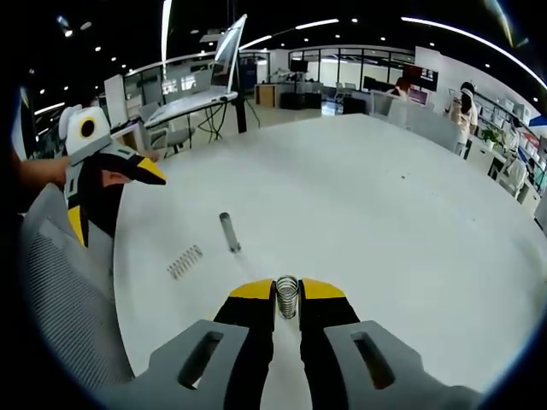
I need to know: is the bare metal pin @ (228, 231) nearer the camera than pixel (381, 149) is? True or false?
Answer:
True.
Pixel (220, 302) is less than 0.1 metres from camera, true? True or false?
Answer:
False.
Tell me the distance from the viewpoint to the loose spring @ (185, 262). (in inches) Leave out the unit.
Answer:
7.9
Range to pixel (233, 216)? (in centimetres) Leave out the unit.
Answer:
26.8
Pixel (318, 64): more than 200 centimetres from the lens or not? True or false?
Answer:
True.
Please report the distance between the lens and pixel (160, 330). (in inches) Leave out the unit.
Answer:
4.9
